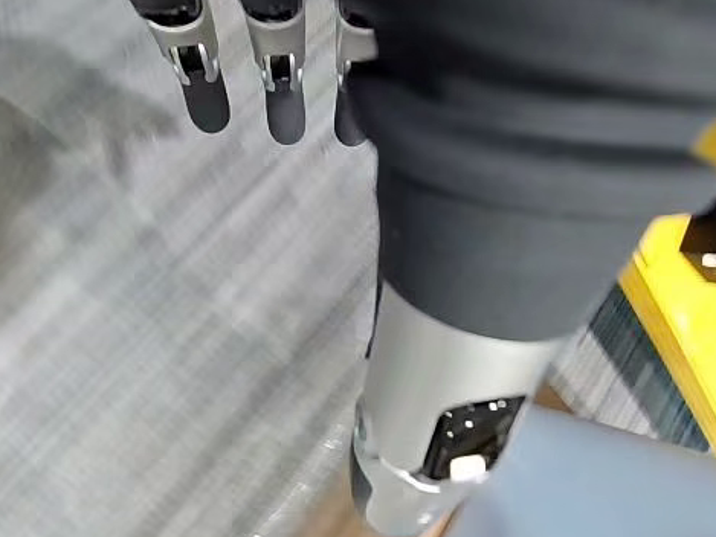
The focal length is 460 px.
The camera is separated from point <654, 279> by 668 millimeters.
The distance from the camera to point <200, 61> is 154 millimeters.
From the camera's viewpoint, the farther of point <388, 369> and point <269, 272> is point <269, 272>.
From the lens, point <171, 148> is about 525 millimeters away.
distance from point <269, 272> to point <176, 305> is roughly 120 millimeters
Of the pair point <504, 209> and point <176, 305>, the one farther out is point <176, 305>.
